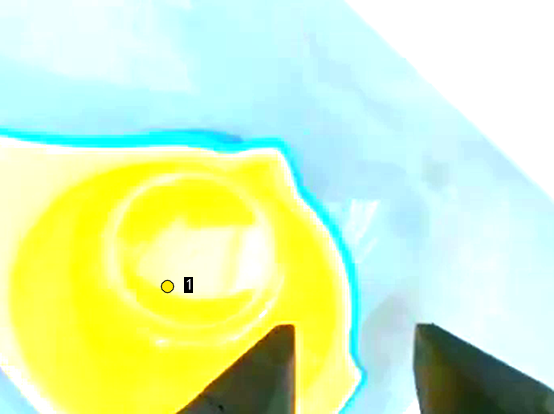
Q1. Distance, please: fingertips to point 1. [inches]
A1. Measured at the fingertips, my distance to point 1 is 3.2 inches.

